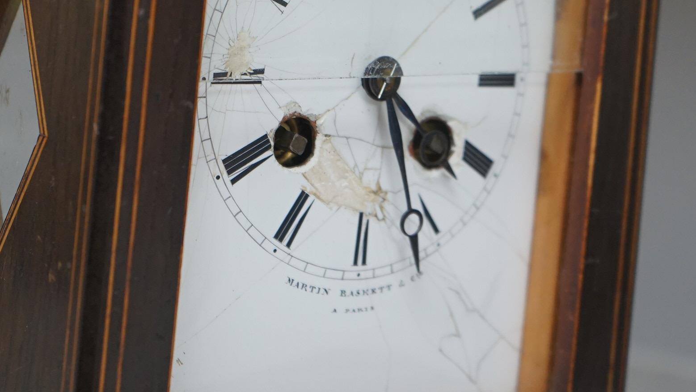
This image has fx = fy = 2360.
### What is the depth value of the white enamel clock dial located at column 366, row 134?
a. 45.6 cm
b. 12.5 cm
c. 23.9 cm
a. 45.6 cm

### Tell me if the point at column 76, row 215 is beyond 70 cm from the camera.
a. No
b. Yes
a. No

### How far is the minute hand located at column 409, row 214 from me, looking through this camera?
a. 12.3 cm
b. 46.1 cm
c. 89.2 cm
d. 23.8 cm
b. 46.1 cm

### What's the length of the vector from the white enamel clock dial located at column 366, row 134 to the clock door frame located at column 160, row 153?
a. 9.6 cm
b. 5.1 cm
b. 5.1 cm

